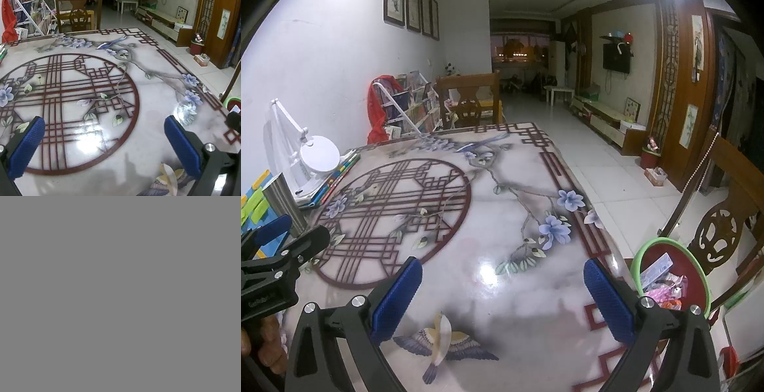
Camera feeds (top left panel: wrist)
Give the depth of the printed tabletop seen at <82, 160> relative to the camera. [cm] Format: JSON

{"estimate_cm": 24.2}

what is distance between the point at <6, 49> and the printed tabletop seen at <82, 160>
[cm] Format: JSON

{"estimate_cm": 58.5}

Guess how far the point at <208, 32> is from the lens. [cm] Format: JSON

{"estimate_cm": 202.5}

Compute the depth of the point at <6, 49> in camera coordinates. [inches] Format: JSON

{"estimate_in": 18.9}

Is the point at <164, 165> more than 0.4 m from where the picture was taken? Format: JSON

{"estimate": false}

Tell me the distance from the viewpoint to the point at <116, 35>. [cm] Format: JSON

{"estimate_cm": 67.1}

